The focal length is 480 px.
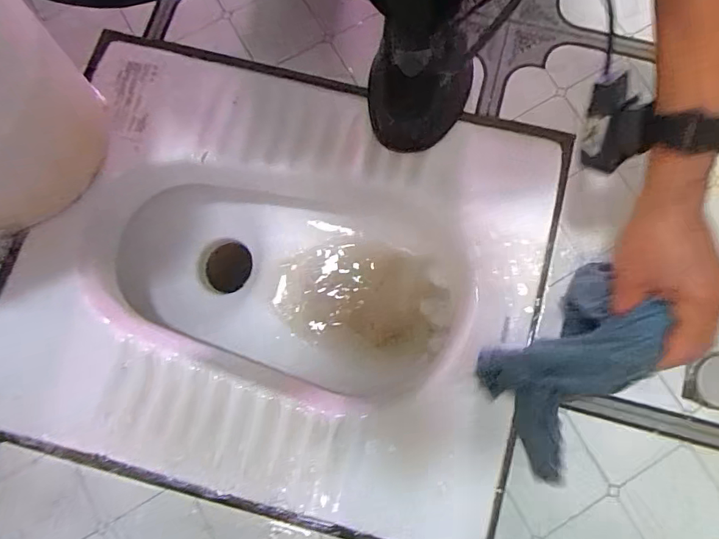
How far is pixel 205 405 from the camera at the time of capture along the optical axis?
51.1 cm

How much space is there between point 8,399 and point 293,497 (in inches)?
11.30

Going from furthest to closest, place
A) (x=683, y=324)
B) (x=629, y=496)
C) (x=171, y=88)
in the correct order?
1. (x=171, y=88)
2. (x=629, y=496)
3. (x=683, y=324)

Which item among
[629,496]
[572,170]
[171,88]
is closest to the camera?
[629,496]

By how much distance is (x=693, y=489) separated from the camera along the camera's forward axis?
1.429 ft

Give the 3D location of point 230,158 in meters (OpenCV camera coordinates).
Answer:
(-0.141, -0.125, 0.546)

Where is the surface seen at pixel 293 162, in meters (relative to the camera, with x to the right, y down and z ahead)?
(-0.072, -0.121, 0.541)

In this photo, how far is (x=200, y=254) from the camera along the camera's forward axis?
70.5cm

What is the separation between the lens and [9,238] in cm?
53.4

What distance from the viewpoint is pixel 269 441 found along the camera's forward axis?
1.630 ft

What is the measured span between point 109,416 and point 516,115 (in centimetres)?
52.9

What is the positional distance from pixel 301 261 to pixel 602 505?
0.438 m

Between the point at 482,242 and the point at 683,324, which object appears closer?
the point at 683,324

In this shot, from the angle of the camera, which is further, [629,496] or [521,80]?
[521,80]

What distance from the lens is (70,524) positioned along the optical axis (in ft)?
1.596

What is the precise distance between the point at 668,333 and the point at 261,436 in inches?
15.00

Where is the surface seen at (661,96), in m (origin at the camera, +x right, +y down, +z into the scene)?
(0.202, -0.116, 0.292)

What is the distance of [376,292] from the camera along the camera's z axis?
24.78 inches

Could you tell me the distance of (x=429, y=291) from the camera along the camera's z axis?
62.3 centimetres

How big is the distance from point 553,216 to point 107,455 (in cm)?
51.1

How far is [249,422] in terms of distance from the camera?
0.501 m

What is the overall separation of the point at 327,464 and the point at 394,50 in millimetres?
418
